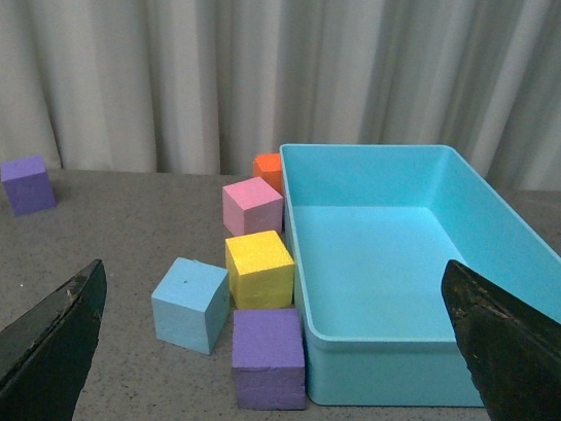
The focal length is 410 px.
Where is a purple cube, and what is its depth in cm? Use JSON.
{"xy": [267, 338], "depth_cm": 34.2}
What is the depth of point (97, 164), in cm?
71.9
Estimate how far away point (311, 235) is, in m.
0.549
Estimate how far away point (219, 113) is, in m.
0.685
